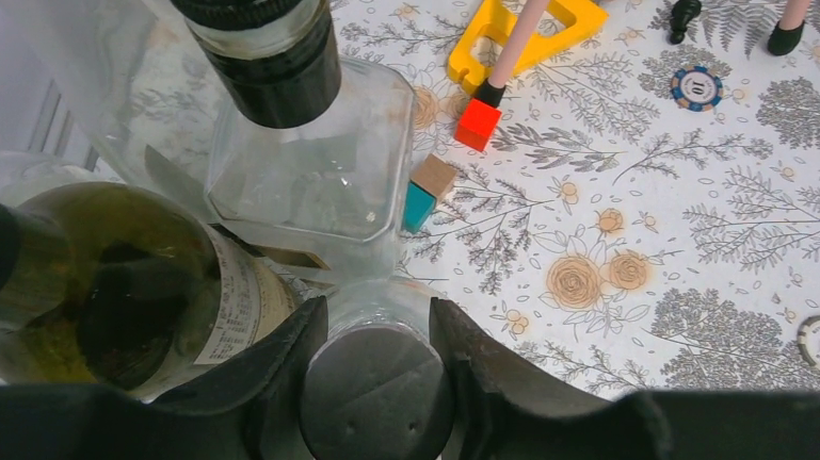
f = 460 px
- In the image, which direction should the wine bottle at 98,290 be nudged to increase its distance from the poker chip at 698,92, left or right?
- left
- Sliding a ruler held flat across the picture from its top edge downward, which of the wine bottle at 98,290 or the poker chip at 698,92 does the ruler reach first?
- the poker chip
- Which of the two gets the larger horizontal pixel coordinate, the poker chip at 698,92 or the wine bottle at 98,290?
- the poker chip
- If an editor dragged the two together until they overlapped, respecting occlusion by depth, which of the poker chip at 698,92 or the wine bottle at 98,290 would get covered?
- the poker chip
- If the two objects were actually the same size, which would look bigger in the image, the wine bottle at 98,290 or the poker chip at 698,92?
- the wine bottle
